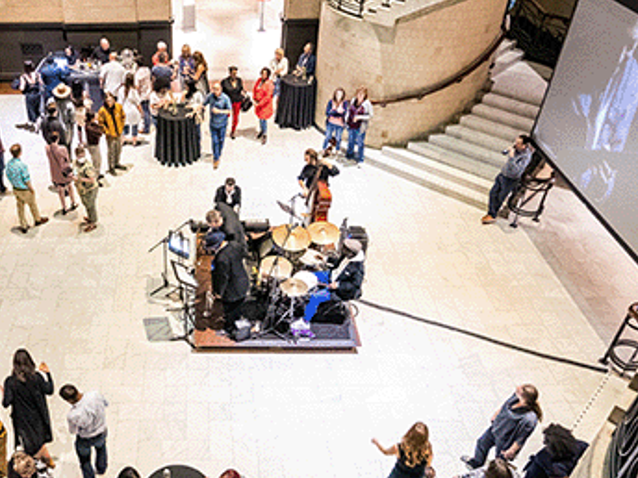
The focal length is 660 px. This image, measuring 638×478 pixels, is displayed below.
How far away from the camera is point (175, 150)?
12.1m

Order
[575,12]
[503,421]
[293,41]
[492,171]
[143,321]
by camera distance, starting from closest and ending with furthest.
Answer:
[503,421] < [143,321] < [575,12] < [492,171] < [293,41]

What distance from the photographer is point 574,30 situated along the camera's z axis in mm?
10601

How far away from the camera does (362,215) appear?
11.6 m

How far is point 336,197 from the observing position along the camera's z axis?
39.4ft

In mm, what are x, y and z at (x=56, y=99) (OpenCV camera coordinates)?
(-4873, -2612, 11559)

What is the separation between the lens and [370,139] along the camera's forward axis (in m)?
13.5

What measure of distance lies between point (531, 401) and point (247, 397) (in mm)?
3083

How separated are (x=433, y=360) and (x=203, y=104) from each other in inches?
252

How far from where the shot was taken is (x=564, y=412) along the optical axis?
8.24m

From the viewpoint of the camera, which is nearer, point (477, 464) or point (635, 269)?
point (477, 464)

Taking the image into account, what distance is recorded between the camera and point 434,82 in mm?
13204

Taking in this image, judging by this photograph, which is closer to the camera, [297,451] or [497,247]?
[297,451]

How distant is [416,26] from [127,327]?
7.67 meters

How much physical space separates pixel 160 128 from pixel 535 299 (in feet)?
22.4

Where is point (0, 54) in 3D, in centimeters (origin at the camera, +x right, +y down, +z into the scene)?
(-761, -445, 1470)

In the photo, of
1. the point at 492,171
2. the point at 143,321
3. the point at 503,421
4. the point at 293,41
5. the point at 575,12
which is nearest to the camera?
the point at 503,421

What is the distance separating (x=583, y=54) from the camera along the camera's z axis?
1029 cm

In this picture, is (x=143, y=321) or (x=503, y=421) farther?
(x=143, y=321)

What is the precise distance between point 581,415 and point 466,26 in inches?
301

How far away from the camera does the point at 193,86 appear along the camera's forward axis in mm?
12780

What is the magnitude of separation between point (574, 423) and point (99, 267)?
6.45 m

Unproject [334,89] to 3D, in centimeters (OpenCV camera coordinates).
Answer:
(20, -299, 1366)
